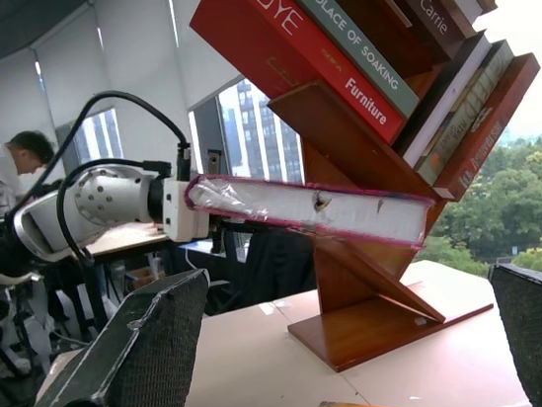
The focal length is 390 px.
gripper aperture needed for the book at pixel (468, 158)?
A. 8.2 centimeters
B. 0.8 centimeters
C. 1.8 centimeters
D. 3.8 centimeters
D

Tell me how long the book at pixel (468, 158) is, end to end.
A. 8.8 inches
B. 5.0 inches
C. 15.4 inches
A

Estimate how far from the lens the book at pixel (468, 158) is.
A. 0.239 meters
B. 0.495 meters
B

